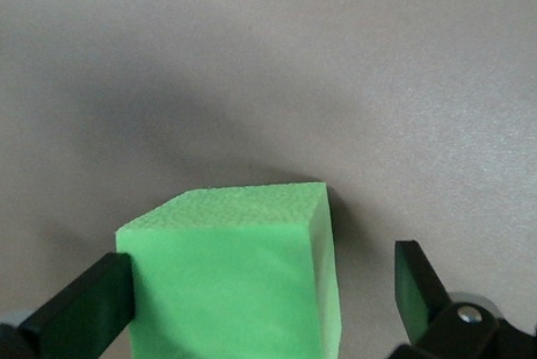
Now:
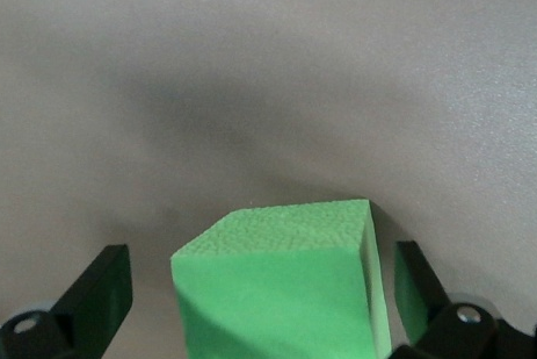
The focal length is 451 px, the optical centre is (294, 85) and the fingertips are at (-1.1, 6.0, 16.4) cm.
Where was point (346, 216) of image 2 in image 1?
[300, 197]
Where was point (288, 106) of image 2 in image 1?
[253, 102]
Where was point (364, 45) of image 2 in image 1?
[334, 51]
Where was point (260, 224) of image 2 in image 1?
[213, 203]
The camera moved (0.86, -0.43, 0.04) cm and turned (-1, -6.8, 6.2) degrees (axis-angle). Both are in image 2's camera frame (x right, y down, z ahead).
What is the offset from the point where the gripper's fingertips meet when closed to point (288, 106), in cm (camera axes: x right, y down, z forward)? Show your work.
In image 1: (253, 102)
Lens distortion: small
Without the rotation = (253, 102) rotated by (1, 6.8, -6.2) degrees = (308, 96)
Shift in x = 308 - 288 = 20 px
Pixels from centre = 308 - 294 = 14 px
Depth = (focal length * move right - pixels from centre * move ahead) / shift = (451 * 0.86 - 14 * 0.04) / 20 = (387.86 - 0.56) / 20 = 387.3 / 20 = 19.4 cm
Right of the camera = (x - centre x) * depth / focal length = (288 - 294) * 19.4 / 451 = -0.3 cm
Down from the camera = (y - centre y) * depth / focal length = (106 - 85) * 19.4 / 451 = 0.9 cm
From the fingertips = (right, down, depth) - fingertips = (-0.3, 0.9, 19.4) - (-1.1, 6.0, 16.4) = (0.8, -5.1, 3.0) cm
Between the fingers? no
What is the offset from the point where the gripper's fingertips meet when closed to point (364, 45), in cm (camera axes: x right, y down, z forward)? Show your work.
In image 1: (334, 51)
Lens distortion: small
Without the rotation = (334, 51) rotated by (1, 6.8, -6.2) degrees = (384, 35)
Shift in x = 384 - 364 = 20 px
Pixels from centre = 384 - 294 = 90 px
Depth = (focal length * move right - pixels from centre * move ahead) / shift = (451 * 0.86 - 90 * 0.04) / 20 = (387.86 - 3.6) / 20 = 384.26 / 20 = 19.2 cm
Right of the camera = (x - centre x) * depth / focal length = (364 - 294) * 19.2 / 451 = 3.0 cm
Down from the camera = (y - centre y) * depth / focal length = (45 - 85) * 19.2 / 451 = -1.7 cm
From the fingertips = (right, down, depth) - fingertips = (3.0, -1.7, 19.2) - (-1.1, 6.0, 16.4) = (4.1, -7.7, 2.8) cm
Between the fingers? no
